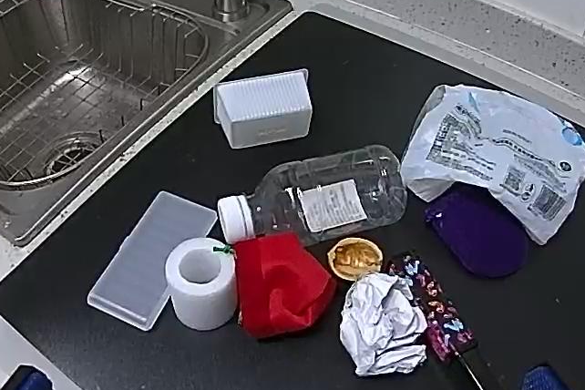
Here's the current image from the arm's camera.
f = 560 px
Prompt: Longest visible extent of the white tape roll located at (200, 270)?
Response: 5.9 cm.

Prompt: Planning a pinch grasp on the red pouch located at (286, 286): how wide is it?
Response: 5.8 cm.

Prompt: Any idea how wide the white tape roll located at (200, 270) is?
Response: 4.1 cm.

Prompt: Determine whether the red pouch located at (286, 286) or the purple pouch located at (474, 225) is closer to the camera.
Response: The red pouch.

